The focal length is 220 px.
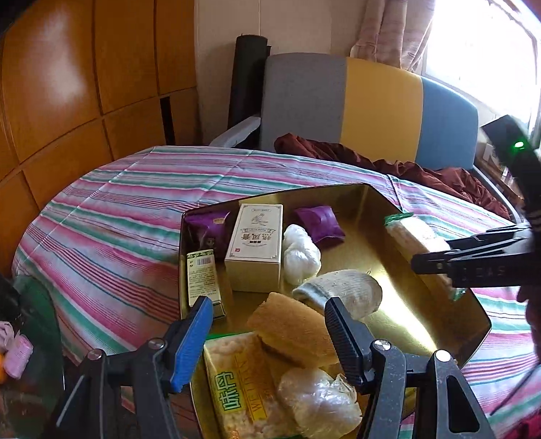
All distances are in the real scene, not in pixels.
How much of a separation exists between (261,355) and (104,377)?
0.414ft

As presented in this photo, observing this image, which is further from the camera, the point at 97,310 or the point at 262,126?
the point at 262,126

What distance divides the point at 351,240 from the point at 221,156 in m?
0.388

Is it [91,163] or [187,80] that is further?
[187,80]

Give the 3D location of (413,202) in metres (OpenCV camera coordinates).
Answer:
(0.297, -0.043, 0.395)

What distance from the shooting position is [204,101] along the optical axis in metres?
1.244

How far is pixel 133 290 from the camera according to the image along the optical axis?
221 millimetres

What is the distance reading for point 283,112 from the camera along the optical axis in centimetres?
94.8

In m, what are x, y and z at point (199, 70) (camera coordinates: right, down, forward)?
(-0.437, -0.958, 1.126)

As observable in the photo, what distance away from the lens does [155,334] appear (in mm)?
179

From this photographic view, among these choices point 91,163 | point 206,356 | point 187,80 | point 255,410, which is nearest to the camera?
point 255,410

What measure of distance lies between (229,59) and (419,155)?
3.787ft

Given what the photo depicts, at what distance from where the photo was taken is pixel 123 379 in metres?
0.053

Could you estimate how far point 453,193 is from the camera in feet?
1.483

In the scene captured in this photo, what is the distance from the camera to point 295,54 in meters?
0.840

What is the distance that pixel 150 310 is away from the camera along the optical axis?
20.1cm

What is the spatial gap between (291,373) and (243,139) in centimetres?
80.9

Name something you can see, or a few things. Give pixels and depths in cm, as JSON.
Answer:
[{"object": "chair", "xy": [377, 104], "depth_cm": 81.5}, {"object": "dark red cloth", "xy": [395, 166], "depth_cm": 49.4}, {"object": "green tube box", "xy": [202, 281], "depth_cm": 19.9}]
